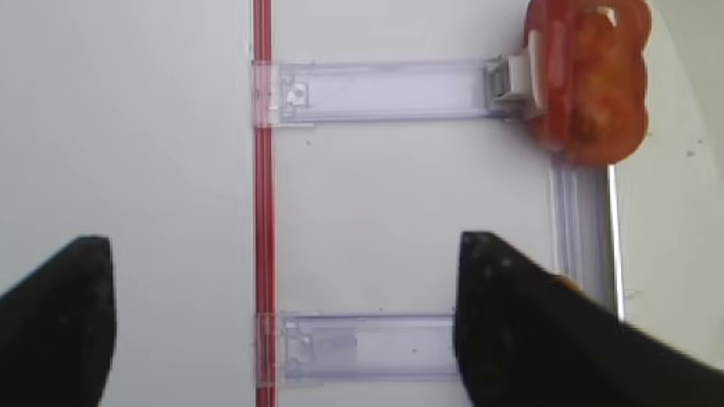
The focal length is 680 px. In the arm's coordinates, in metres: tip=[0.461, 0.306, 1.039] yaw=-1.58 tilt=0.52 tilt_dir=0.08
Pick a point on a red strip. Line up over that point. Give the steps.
Red strip: at (266, 229)
Spot straight below the gripper: (304, 243)
Offset right in the picture ≈ -0.022 m
Offset up in the picture ≈ 0.008 m
Picture right, in the arm's axes = (cos(yaw), sin(yaw)) = (cos(-1.58), sin(-1.58)) = (-0.009, -1.000)
Picture up, in the arm's axes = (-sin(yaw), cos(yaw)) = (1.000, -0.009)
Move = offset right × picture right + offset up × picture up = -0.022 × (-0.009, -1.000) + 0.008 × (1.000, -0.009) = (0.008, 0.022) m
New position = tip + move = (0.461, 0.306) + (0.008, 0.022) = (0.469, 0.328) m
Distance to move = √(0.008² + 0.022²) = 0.023 m
Lined up to begin with (within 0.02 m)? 0.023 ≥ 0.02, so no
